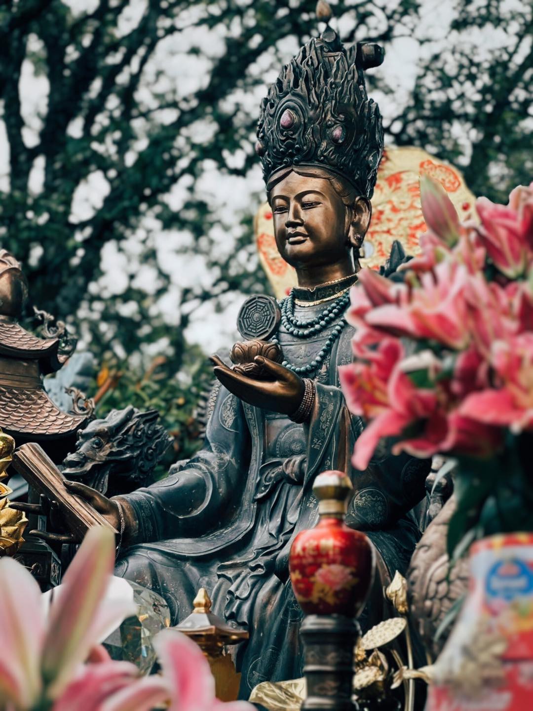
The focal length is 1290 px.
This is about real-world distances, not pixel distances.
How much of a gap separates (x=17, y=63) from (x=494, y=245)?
8707mm

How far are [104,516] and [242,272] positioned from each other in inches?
262

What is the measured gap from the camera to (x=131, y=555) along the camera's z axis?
13.3ft

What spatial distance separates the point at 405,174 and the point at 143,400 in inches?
88.4

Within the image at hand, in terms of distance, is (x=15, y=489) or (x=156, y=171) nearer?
(x=15, y=489)

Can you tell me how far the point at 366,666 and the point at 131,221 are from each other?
25.2 feet

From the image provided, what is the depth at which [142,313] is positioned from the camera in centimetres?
1066

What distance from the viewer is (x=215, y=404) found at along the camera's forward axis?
15.3ft

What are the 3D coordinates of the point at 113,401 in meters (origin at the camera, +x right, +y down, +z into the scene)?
(-0.90, 0.27, 7.58)

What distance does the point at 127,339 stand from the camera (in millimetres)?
10578

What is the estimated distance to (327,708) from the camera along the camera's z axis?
2398 mm

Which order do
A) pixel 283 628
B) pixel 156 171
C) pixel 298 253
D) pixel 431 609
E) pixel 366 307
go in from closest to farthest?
pixel 366 307 → pixel 431 609 → pixel 283 628 → pixel 298 253 → pixel 156 171

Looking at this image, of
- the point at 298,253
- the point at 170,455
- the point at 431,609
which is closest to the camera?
the point at 431,609

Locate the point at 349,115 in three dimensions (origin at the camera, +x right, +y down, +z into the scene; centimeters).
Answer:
(29, -85, 454)

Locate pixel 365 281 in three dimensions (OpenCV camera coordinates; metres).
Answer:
(0.16, -0.12, 2.13)

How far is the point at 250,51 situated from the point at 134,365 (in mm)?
2735

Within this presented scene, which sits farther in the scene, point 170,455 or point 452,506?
point 170,455

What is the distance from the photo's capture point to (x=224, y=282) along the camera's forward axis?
419 inches

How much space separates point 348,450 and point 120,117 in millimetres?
7103

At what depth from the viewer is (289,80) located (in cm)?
460

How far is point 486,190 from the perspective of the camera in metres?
9.90

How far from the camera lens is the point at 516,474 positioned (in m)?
1.90
